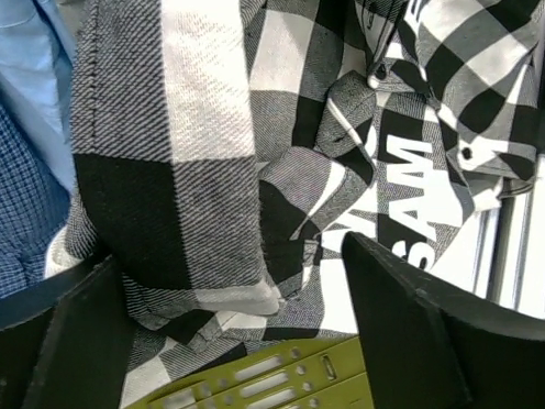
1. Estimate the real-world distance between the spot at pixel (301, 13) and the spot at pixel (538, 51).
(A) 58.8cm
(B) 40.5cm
B
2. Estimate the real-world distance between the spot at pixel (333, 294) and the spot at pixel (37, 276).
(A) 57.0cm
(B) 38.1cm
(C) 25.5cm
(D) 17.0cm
B
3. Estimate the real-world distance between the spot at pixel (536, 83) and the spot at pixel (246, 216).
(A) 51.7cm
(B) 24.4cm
A
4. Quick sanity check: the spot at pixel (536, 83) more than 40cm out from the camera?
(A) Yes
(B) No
A
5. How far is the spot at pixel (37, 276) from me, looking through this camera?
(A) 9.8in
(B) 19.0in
B
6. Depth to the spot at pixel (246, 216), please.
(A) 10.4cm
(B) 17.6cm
A
